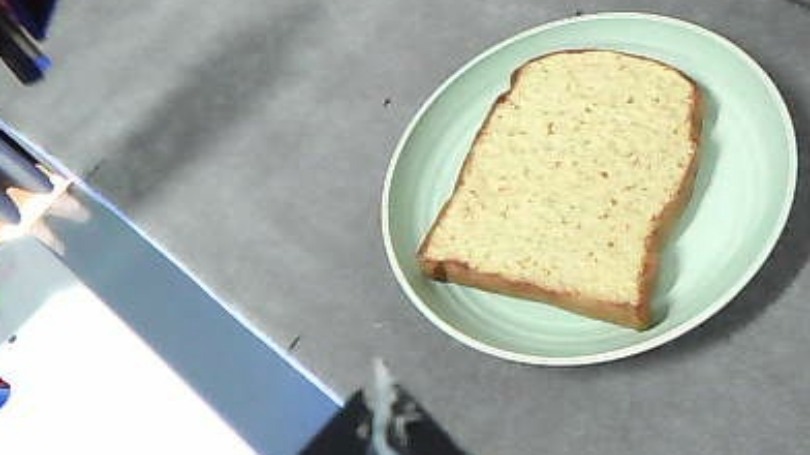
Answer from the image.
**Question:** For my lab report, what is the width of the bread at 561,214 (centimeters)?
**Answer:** 10.9cm

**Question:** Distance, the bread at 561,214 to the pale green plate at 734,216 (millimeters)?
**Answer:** 77mm

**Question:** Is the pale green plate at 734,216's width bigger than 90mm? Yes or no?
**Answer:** yes

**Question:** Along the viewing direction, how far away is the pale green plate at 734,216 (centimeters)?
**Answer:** 42.5cm

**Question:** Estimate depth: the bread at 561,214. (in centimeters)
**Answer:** 44.1cm

